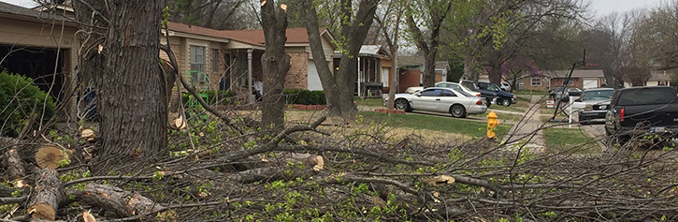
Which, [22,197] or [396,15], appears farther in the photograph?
[396,15]

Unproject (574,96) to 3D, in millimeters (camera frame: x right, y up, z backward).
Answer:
(9531, 568, -31028)

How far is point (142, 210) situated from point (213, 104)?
4.27m

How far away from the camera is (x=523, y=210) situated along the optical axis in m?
5.95

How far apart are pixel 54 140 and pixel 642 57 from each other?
195 ft

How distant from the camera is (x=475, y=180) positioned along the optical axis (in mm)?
6077

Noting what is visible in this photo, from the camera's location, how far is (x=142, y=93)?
672cm

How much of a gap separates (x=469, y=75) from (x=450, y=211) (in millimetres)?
46569

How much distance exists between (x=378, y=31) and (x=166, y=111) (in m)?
26.3

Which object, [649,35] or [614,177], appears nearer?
[614,177]

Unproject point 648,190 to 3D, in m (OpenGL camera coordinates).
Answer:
(2.57, -0.66, -6.40)

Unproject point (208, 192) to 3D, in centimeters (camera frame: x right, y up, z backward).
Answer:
(-97, -60, -543)

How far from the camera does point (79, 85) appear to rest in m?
7.34

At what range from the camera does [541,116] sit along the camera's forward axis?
28.0 m

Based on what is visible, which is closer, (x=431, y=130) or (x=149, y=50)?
(x=149, y=50)

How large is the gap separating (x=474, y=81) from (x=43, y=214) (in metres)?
46.5

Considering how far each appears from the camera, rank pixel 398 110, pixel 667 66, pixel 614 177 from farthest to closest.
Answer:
pixel 667 66, pixel 398 110, pixel 614 177

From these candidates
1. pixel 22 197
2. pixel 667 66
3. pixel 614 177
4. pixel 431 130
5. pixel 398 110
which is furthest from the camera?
pixel 667 66

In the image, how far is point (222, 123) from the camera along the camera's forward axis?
27.6ft

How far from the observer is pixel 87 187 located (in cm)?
525

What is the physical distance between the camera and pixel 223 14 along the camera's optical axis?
44243 mm

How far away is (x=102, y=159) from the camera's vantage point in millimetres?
6377

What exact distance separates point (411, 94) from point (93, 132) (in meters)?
24.6
